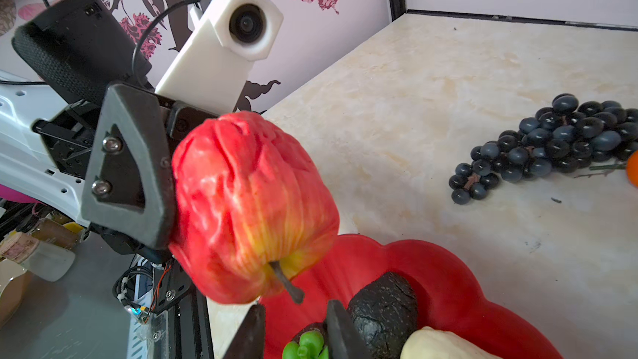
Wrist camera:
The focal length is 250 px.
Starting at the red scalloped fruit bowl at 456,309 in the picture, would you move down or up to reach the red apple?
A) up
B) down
A
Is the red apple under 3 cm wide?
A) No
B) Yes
A
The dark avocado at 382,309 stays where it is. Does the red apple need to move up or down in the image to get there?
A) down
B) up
A
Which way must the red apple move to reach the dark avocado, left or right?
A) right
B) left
A
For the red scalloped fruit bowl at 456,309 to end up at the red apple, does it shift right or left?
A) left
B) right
A
